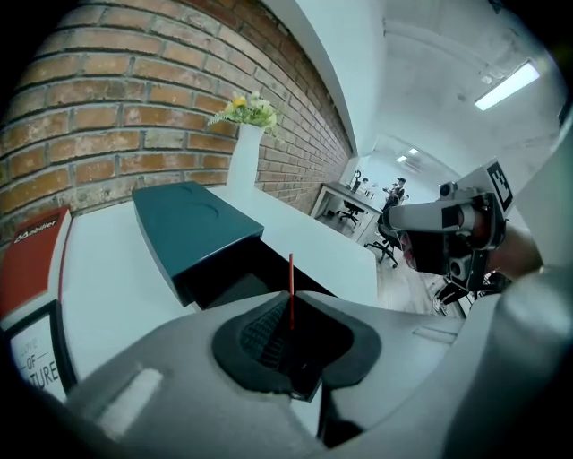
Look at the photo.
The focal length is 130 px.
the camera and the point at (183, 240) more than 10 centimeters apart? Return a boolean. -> True
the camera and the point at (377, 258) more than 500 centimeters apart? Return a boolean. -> False
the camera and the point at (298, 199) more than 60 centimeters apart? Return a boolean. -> True
